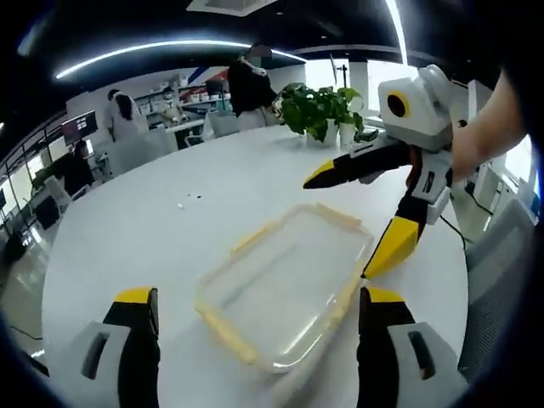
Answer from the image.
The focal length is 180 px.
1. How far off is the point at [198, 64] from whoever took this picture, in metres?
The camera is 3.77 m from the point at [198, 64].
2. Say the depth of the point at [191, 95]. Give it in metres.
Roughly 4.32 m from the viewpoint.
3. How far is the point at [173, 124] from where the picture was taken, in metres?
The camera is 3.45 m from the point at [173, 124].
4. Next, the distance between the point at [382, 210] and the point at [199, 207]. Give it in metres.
Close to 0.39 m.
